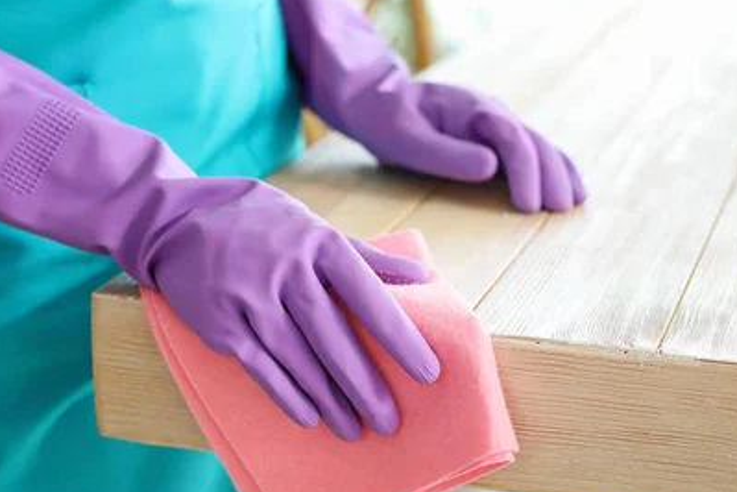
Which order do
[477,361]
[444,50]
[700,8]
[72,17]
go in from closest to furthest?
[477,361], [72,17], [700,8], [444,50]

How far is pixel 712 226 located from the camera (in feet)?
3.00

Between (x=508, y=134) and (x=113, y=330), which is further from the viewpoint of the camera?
(x=508, y=134)

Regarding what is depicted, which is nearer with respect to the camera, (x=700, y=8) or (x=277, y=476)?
(x=277, y=476)

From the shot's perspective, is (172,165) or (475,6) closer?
(172,165)

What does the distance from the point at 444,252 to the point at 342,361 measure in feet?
0.66

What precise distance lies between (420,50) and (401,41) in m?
1.35

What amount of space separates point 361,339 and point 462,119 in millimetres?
334

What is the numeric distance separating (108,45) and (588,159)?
1.30 ft

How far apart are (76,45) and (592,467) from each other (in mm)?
458

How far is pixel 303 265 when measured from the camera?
0.70m

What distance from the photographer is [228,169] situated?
3.41 ft

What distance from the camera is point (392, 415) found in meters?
0.71

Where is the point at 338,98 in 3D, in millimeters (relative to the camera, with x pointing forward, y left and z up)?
(1077, 24, 120)

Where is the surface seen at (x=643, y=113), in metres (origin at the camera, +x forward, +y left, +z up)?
(1.19, -0.25, 0.12)

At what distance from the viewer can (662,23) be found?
5.04 ft

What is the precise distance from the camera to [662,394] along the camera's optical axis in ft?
2.28

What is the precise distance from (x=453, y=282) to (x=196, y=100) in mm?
272

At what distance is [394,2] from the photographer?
3496 mm

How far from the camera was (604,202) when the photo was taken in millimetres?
970

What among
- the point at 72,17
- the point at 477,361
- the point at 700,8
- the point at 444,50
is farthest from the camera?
the point at 444,50

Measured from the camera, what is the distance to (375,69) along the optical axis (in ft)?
3.59

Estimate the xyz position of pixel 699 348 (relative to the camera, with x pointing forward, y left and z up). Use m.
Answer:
(0.71, -0.18, -0.05)
